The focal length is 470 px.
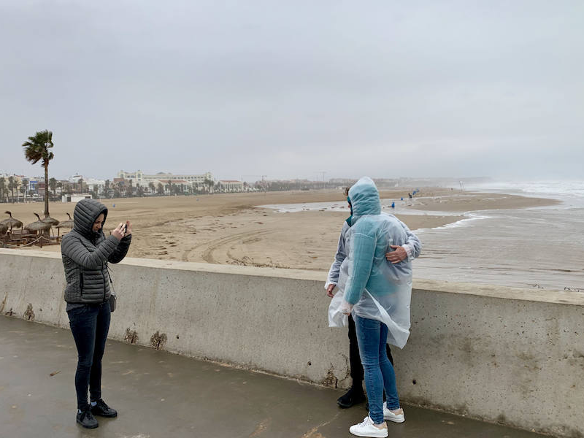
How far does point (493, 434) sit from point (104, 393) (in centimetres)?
305

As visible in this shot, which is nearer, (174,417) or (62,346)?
(174,417)

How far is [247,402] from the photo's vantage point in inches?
148

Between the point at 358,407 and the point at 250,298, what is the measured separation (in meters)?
1.42

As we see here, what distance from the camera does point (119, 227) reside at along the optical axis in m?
3.40

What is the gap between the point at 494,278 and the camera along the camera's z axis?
39.2 feet

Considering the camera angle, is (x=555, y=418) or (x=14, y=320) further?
(x=14, y=320)

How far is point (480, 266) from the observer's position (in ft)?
44.2

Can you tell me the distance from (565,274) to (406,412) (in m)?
10.9

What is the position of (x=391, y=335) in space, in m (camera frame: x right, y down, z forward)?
(0.70, 0.82, 3.32)

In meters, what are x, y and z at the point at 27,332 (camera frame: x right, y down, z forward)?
(-3.17, 1.36, 5.61)

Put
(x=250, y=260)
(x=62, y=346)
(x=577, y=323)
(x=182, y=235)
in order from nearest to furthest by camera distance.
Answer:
(x=577, y=323), (x=62, y=346), (x=250, y=260), (x=182, y=235)

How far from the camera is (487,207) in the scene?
3823 cm

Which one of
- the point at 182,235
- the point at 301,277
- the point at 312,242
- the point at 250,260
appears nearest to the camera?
the point at 301,277

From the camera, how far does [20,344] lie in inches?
204

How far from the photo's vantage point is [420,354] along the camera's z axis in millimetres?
3684

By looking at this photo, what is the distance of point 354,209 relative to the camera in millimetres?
3321

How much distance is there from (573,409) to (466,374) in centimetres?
68

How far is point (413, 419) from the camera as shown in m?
3.45

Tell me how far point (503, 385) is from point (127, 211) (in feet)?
152

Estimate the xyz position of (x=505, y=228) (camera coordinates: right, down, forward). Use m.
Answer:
(10.01, 0.47, 22.30)

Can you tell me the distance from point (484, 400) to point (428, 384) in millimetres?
405
